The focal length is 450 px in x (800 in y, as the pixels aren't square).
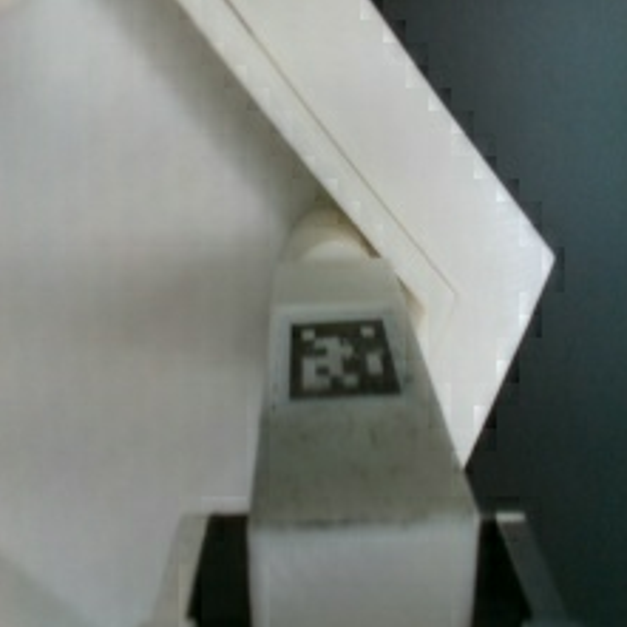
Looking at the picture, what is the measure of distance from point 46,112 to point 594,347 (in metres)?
0.19

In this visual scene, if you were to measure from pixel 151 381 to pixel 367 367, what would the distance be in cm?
9.4

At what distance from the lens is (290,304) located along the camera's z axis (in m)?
0.10

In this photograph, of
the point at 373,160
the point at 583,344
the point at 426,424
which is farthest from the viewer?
the point at 583,344

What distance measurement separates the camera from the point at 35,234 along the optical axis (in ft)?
0.46

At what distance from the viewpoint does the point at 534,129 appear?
147 millimetres

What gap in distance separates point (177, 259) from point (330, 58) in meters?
0.06

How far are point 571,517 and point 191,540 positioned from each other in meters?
0.15

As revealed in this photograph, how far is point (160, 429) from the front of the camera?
0.504 feet

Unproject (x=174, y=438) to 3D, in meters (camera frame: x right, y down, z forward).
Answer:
(-0.048, 0.024, 0.155)

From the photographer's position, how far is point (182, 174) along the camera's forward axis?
5.51 inches

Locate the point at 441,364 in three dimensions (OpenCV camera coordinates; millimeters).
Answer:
(37, 8, 129)

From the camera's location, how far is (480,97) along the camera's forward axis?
0.14 m

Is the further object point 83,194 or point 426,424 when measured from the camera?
point 83,194

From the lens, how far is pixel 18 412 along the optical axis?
14.9 cm

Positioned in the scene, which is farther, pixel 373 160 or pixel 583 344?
pixel 583 344

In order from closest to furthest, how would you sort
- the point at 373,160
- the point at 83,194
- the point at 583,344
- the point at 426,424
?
the point at 426,424, the point at 373,160, the point at 83,194, the point at 583,344

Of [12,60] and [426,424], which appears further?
[12,60]

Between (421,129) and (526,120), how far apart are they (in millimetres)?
51

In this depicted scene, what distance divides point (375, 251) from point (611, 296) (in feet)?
0.31

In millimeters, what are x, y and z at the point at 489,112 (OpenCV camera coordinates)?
(57, -37, 145)

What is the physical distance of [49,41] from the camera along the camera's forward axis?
0.431ft

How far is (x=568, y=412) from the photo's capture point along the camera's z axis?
0.539 ft
